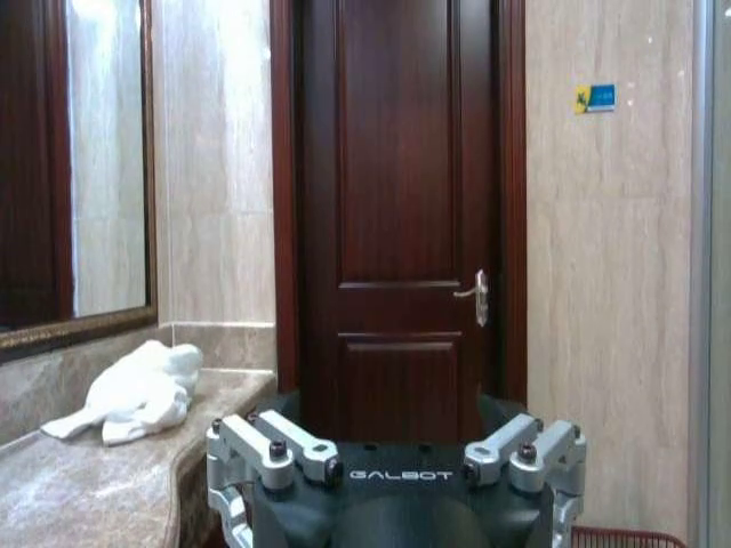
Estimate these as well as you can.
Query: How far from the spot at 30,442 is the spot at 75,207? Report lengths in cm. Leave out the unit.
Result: 77
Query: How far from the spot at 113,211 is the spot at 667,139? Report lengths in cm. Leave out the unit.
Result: 185
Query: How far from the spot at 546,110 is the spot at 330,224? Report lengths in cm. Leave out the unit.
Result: 77
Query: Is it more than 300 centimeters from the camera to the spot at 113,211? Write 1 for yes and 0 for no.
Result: 0
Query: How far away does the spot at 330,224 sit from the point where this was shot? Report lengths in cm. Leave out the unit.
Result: 135
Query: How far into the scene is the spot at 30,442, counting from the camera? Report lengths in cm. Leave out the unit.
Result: 78
